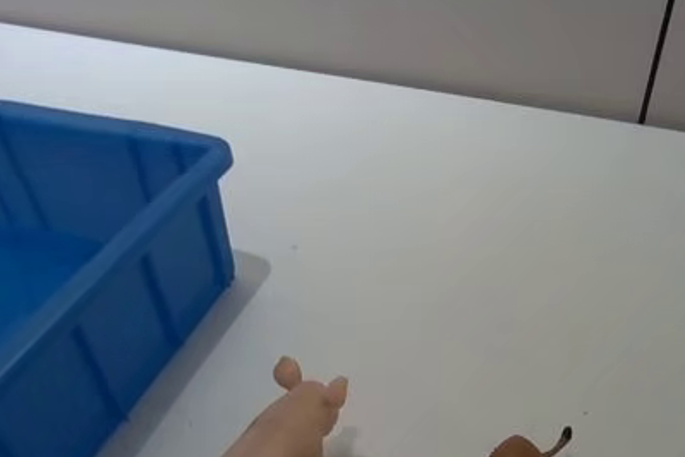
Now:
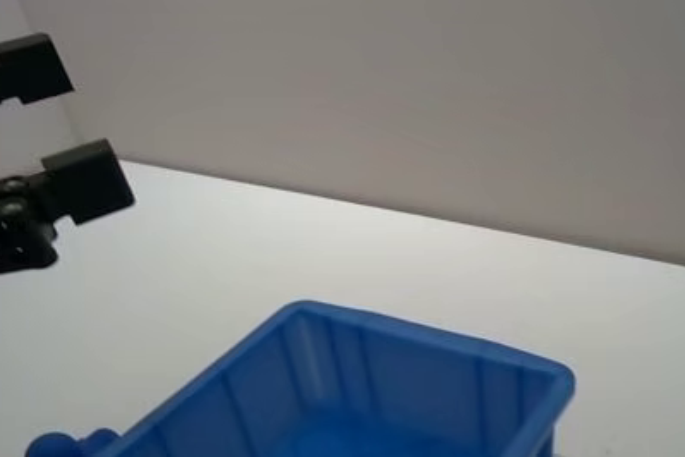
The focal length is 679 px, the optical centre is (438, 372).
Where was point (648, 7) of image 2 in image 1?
out of view
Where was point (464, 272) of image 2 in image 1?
[164, 95]
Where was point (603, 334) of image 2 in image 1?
[305, 145]
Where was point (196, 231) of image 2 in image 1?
out of view
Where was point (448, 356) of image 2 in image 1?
[102, 143]
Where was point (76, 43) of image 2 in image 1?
out of view
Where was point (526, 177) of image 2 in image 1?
out of view
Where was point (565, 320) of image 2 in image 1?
[268, 134]
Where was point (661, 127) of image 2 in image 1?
out of view
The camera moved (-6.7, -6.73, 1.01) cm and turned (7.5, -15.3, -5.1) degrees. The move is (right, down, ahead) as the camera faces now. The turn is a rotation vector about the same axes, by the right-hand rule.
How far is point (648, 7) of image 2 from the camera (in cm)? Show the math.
Same point in image 1: out of view, so can't triangulate
Depth: about 44.4 cm
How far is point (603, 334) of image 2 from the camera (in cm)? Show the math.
Same point in image 1: (305, 145)
Lens distortion: small
Without the rotation = (305, 145) rotated by (-7.5, 15.3, 5.1) degrees = (505, 240)
Disparity in x = 505 - 603 = -98 px
Pixels from centre = 505 - 438 = 67 px
Depth = (focal length * move right - pixels from centre * move ahead) / disparity = (679 * (-6.7) - 67 * 1.01) / (-98) = (-4549.3 - 67.67) / (-98) = -4616.97 / (-98) = 47.1 cm
